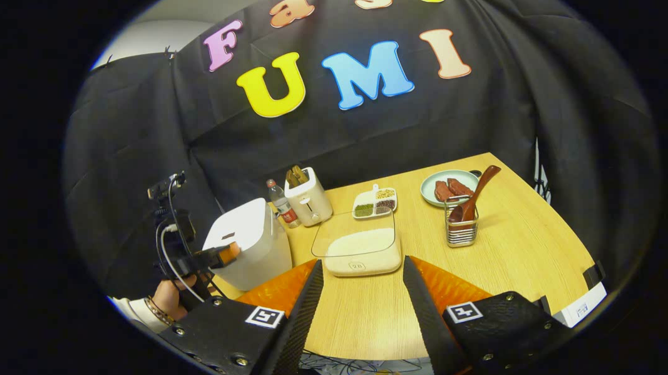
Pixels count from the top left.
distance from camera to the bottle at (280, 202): 69.8 centimetres
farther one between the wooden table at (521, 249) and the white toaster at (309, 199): the white toaster
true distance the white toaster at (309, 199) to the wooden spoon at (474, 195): 49.2 centimetres
